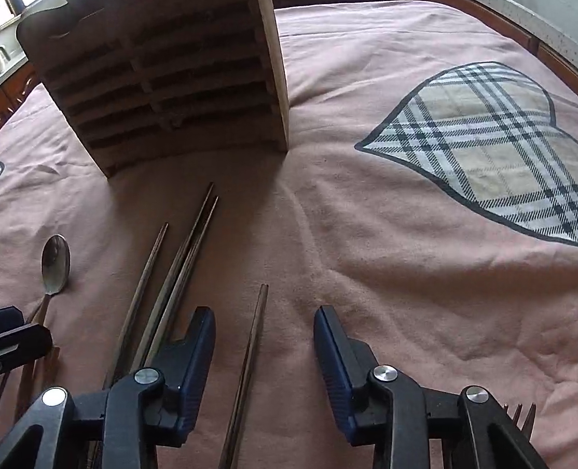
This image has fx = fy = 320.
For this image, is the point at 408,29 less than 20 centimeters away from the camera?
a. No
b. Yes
a
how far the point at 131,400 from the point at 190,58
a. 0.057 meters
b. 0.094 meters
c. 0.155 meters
c
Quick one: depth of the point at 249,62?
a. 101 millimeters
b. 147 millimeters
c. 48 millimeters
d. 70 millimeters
b
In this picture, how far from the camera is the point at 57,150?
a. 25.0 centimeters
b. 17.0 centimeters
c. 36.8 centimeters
a
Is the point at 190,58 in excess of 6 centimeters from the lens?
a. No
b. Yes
b
